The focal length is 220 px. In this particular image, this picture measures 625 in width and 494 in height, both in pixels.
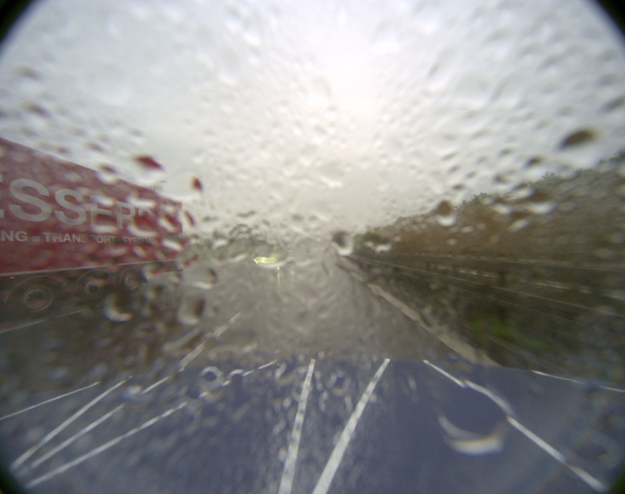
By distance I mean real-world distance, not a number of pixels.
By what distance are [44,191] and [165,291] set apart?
4.65 m

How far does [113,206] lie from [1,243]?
9.27 feet

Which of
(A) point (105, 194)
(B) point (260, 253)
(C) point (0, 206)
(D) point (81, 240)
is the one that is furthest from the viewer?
(B) point (260, 253)

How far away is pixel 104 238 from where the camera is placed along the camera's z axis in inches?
266

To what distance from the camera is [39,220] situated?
5213 mm

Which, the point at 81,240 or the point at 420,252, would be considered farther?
the point at 420,252

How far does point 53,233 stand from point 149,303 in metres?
2.78

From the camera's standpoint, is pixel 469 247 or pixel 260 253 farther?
pixel 260 253

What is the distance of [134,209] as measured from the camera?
26.0 feet

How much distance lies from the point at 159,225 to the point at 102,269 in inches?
121

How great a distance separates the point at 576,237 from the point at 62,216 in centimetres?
1088

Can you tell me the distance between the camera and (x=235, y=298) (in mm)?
7483

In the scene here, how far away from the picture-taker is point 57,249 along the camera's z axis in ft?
18.2

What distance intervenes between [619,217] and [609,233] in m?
0.45

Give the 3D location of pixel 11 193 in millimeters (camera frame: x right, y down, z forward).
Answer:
(-6547, -1203, 4757)

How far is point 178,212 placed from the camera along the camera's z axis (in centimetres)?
1051

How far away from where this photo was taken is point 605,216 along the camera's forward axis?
319 centimetres

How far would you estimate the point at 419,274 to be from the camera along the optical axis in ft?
31.4

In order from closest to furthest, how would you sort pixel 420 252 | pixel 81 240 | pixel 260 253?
1. pixel 81 240
2. pixel 420 252
3. pixel 260 253

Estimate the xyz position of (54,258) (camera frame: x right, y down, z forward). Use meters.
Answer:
(-6.48, 0.23, 5.48)

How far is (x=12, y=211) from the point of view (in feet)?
15.5

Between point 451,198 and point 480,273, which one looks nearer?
point 480,273

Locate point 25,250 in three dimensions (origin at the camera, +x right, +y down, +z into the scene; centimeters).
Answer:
(-651, 3, 497)
